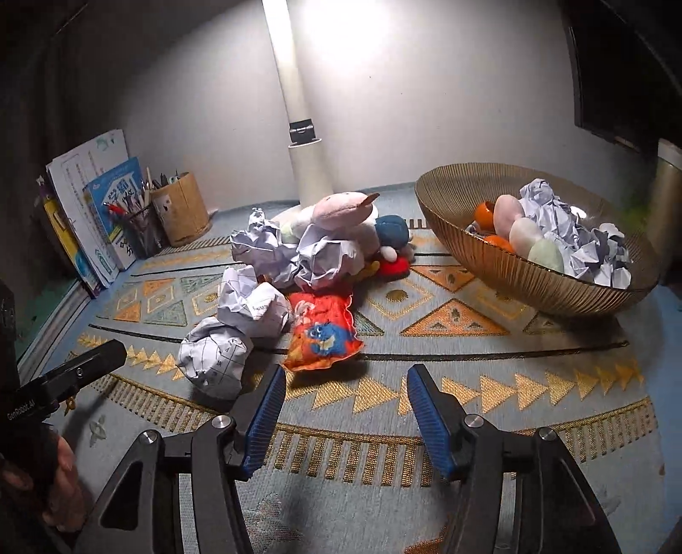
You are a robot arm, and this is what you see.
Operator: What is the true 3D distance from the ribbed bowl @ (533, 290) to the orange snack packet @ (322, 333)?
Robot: approximately 5.6 in
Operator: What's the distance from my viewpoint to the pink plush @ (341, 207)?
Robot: approximately 7.8 in
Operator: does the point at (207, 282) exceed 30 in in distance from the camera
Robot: no
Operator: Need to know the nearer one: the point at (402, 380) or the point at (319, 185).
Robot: the point at (402, 380)
